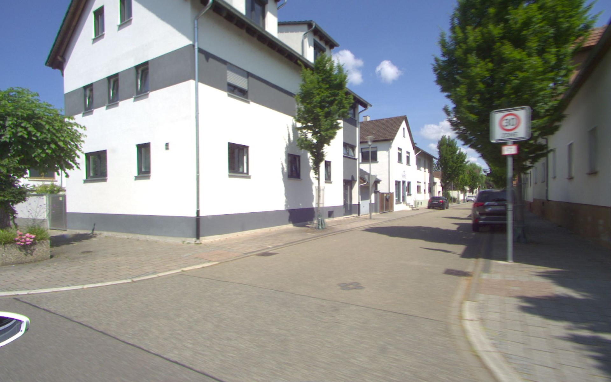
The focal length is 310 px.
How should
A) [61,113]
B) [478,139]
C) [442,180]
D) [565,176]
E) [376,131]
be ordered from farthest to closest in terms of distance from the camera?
[442,180]
[376,131]
[565,176]
[61,113]
[478,139]

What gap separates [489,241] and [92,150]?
15.9 meters

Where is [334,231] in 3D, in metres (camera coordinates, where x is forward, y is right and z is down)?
(13.16, 1.19, 1.41)

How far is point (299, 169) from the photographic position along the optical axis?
15.7 metres

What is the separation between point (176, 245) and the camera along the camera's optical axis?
9.87m

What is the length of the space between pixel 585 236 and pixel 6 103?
17.5 metres

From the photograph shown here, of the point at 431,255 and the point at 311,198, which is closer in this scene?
the point at 431,255

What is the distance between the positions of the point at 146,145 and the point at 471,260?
11.2 metres

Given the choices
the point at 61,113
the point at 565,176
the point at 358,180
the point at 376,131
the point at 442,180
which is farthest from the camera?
the point at 442,180

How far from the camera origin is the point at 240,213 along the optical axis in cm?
1193

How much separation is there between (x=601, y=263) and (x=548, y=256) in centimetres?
99

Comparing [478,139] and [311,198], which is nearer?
[478,139]

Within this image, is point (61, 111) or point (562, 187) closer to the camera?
point (61, 111)

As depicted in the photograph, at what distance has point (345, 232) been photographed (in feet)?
43.3

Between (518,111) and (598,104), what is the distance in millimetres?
2246

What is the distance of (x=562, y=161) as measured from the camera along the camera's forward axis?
13.3 meters

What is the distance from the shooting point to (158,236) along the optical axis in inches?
437

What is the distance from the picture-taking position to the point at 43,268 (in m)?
7.25

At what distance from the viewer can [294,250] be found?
30.0ft

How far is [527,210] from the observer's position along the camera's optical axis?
877 centimetres

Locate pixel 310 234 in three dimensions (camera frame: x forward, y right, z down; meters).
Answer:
(12.38, 0.19, 1.42)

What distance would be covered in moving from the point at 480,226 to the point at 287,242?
311 inches

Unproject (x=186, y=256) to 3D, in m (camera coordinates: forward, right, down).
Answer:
(8.23, -3.13, 1.50)
